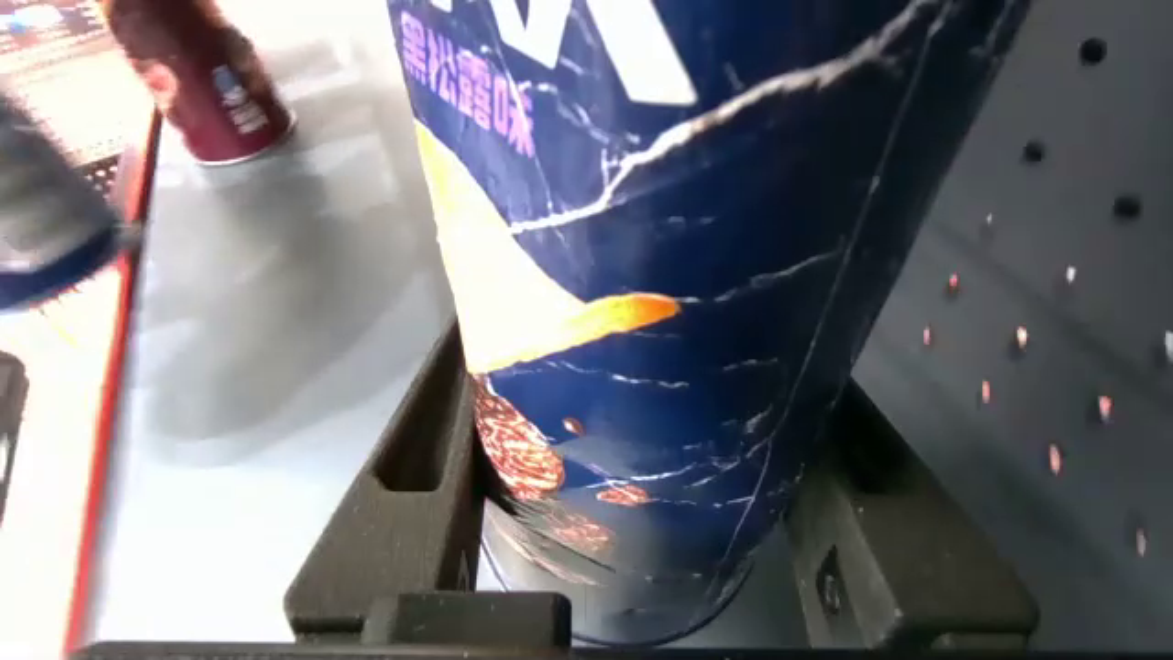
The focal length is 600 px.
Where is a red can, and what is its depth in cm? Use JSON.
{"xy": [213, 94], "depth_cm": 32.6}
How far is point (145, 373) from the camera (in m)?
0.26
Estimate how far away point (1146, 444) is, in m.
0.15
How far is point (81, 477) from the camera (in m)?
0.23
